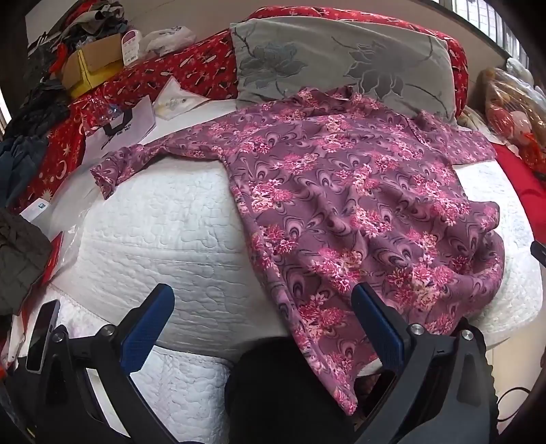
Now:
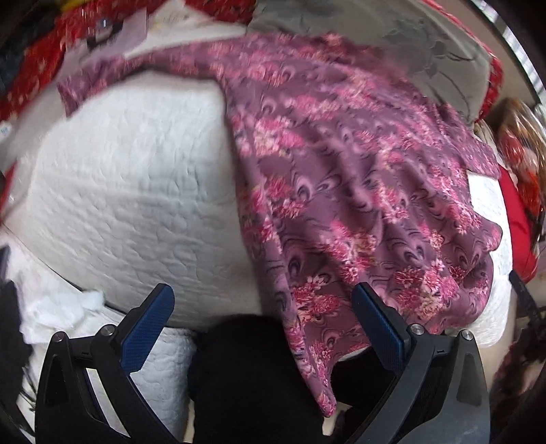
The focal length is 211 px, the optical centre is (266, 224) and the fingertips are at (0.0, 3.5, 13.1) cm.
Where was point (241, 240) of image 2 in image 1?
[254, 275]
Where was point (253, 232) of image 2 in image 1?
[257, 265]
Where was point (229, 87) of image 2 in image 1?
[229, 163]
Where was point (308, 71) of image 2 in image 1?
[288, 134]
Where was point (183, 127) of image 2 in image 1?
[201, 202]
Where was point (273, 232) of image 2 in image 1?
[270, 262]
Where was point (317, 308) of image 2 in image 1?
[326, 321]
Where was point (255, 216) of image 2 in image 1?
[256, 253]
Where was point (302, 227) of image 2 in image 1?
[296, 257]
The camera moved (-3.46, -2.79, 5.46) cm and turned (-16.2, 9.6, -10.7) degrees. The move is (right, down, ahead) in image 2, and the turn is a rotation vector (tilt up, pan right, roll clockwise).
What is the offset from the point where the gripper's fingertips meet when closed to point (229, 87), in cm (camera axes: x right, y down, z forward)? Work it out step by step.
Same point in image 1: (229, 163)
Lens distortion: too large to triangulate
Estimated depth ≈ 20.1 cm
Right of the camera ≈ -4.1 cm
Down from the camera ≈ -15.7 cm
Offset = (right, down, depth) − fingertips = (-4.1, -15.7, 20.1) − (0.0, 3.5, 13.1) = (-4.1, -19.2, 7.0) cm
Is that point where the fingertips would close? no
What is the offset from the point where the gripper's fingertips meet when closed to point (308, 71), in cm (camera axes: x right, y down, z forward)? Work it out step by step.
Same point in image 1: (288, 134)
Lens distortion: too large to triangulate
Estimated depth ≈ 22.8 cm
Right of the camera ≈ 5.8 cm
Down from the camera ≈ -20.9 cm
Offset = (right, down, depth) − fingertips = (5.8, -20.9, 22.8) − (0.0, 3.5, 13.1) = (5.8, -24.4, 9.7) cm
Is that point where the fingertips would close? no
